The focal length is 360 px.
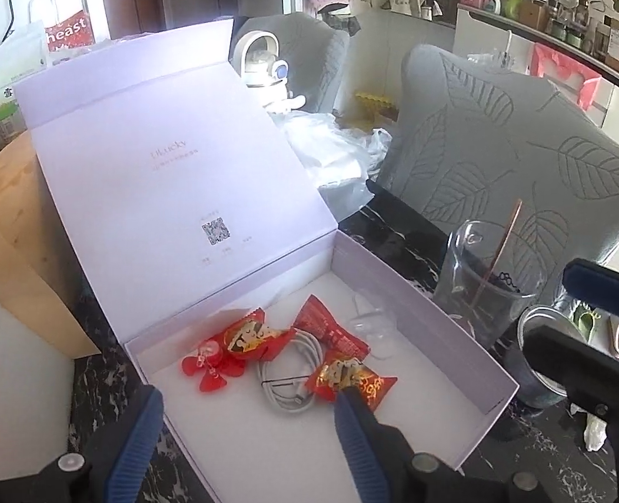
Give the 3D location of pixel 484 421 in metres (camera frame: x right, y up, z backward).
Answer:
(0.150, -0.132, -0.249)

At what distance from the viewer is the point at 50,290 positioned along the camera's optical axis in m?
0.226

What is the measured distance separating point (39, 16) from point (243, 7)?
6.176 ft

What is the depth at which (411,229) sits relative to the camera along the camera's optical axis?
456mm

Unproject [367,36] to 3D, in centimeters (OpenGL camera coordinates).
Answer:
(42.4, 139.1, -202.6)

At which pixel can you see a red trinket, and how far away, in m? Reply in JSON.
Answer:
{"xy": [210, 369], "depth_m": 0.275}

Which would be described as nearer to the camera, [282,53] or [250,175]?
[250,175]

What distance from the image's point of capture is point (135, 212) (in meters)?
0.270

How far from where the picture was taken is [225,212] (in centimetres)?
30.3

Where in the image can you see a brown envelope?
[10,245]

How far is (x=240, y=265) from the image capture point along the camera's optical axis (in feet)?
0.974

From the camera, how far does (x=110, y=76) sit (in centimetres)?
27.6

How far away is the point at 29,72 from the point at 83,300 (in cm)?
44.3

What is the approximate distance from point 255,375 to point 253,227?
127 millimetres

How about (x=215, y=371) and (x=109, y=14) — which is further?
(x=109, y=14)

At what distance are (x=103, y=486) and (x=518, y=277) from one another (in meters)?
0.322

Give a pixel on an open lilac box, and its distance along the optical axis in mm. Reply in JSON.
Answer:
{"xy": [469, 422], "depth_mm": 268}

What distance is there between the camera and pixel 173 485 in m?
0.215

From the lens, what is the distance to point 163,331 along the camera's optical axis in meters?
0.262

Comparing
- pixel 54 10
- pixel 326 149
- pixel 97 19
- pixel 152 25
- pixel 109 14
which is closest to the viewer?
pixel 326 149

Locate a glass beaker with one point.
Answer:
(486, 280)

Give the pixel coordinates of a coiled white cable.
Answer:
[292,380]
